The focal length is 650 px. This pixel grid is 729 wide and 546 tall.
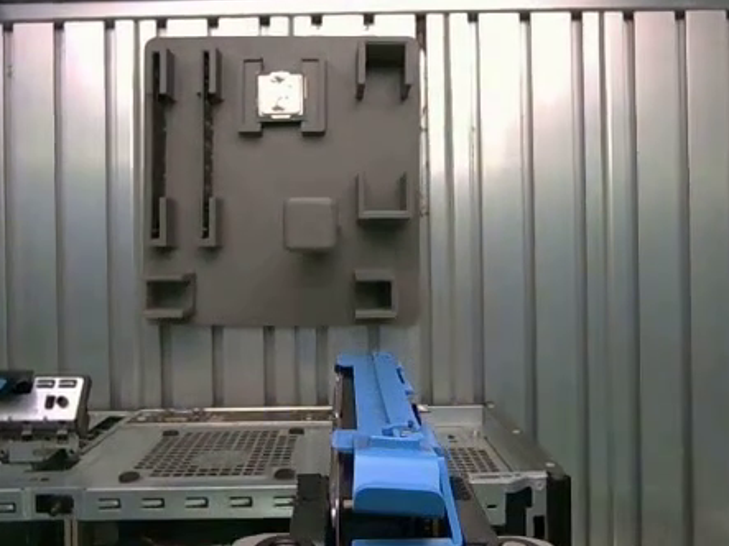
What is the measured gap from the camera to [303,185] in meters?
0.481

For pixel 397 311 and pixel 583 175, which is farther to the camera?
pixel 583 175

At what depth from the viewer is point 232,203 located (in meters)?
0.480

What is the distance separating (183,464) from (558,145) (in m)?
0.348

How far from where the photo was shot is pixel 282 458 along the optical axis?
14.54 inches

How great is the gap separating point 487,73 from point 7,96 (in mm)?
368

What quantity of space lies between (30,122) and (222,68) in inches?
6.09

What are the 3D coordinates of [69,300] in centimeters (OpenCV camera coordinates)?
(-22.5, 2.1, 48.9)

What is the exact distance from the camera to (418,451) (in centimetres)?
14.6

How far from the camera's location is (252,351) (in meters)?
0.491

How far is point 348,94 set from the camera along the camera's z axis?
1.576 ft

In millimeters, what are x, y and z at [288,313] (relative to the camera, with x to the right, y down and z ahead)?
(-57, 30, 487)

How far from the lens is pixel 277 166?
480mm

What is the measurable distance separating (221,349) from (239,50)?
225mm

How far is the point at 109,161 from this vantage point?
486mm

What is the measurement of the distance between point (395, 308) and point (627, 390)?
0.196m

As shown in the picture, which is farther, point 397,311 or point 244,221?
point 244,221

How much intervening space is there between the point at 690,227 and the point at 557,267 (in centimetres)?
10.7

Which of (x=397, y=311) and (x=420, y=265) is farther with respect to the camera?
(x=420, y=265)

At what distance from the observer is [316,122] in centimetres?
47.1

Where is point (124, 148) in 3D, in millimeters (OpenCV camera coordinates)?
(-183, -95, 486)
